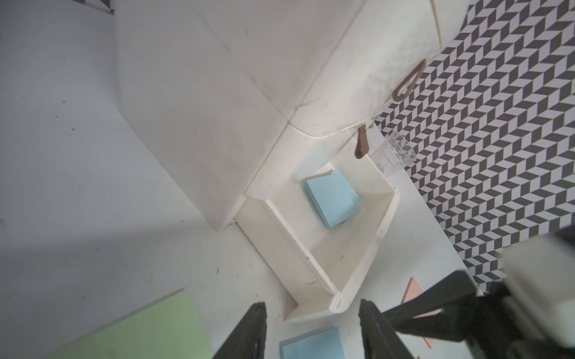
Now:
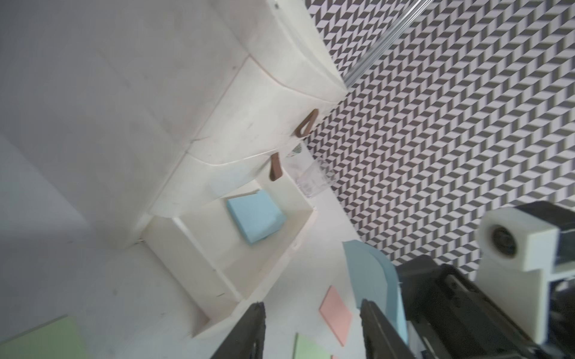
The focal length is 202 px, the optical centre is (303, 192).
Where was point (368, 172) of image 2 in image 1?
[453, 147]
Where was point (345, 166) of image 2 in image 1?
[421, 141]
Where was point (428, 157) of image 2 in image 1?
[549, 121]
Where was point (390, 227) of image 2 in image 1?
[481, 213]
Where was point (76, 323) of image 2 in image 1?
[191, 296]
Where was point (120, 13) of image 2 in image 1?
out of view
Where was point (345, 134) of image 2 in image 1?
[422, 103]
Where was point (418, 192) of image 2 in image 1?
[528, 169]
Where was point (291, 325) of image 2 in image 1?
hidden
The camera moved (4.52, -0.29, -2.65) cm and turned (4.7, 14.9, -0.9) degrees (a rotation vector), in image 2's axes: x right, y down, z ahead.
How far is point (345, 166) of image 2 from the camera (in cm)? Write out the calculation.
Match in image 1: (421, 141)
Lens distortion: small
With the camera's turn undone = (421, 141) rotated by (-4.7, -14.9, 0.9) degrees = (358, 164)
Disparity in x = 358 - 345 = 13 px
Pixels from centre = 358 - 303 = 55 px
Depth = (focal length * move right - pixels from centre * move ahead) / disparity = (202 * 4.52 - 55 * (-2.65)) / 13 = (913.04 - (-145.75)) / 13 = 1058.79 / 13 = 81.4 cm
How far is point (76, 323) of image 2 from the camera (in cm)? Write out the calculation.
Match in image 1: (191, 296)
Lens distortion: small, but non-square pixels can throw off triangulation
Estimated depth ~ 16.5 cm
